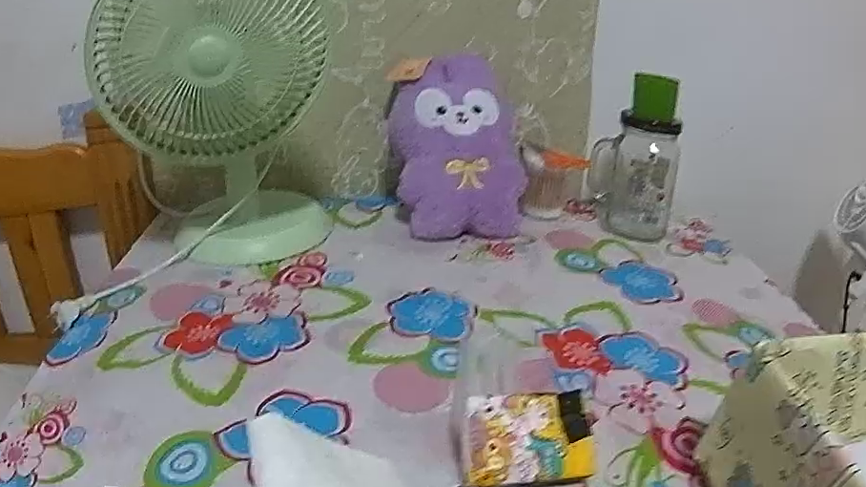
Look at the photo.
Query: Given a maximum jaw aperture of 30 cm, is the purple plush toy narrow enough to be grasped between the jaws? Reply YES or NO.
Result: YES
Query: If the yellow pack stays put, does the purple plush toy need a nudge closer to the camera or farther from the camera to meet it?
Result: closer
Query: Measured against the purple plush toy, does the green fan sit left or right in the frame?
Result: left
Query: In the wrist camera image, does the yellow pack need to be moved right or left to be at the green fan?
Result: left
Query: Hey, in this wrist-cam shot, is the purple plush toy down or up from the yellow pack?
Result: up
